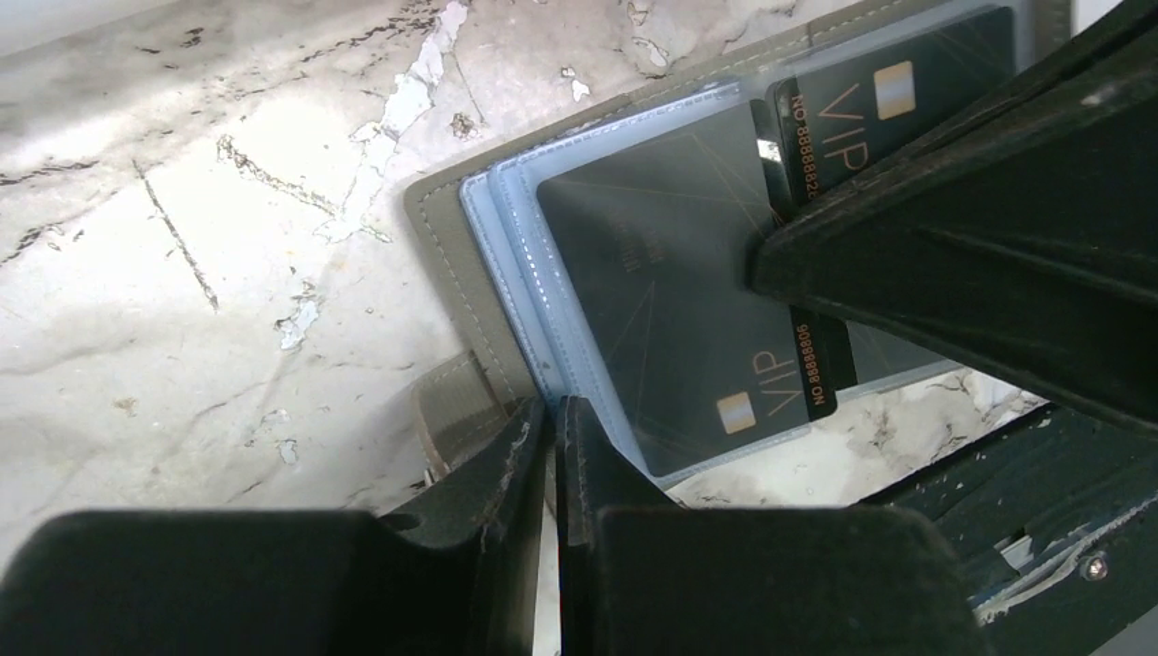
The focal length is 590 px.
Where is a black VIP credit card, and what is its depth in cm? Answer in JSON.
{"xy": [854, 108], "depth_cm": 13.4}
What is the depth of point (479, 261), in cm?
14.0
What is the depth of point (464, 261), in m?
0.140
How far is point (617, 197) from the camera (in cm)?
13.8
